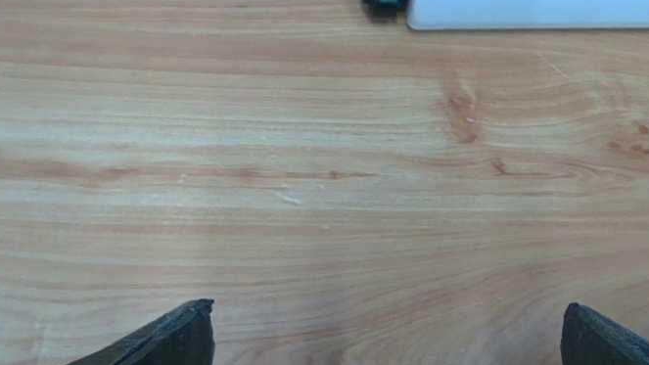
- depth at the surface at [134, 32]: 12.1 inches.
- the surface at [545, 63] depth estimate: 12.3 inches.
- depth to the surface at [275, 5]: 12.4 inches.
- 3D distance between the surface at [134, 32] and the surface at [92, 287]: 4.7 inches.
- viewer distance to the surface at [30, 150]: 11.2 inches.
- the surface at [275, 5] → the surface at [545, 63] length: 5.3 inches.
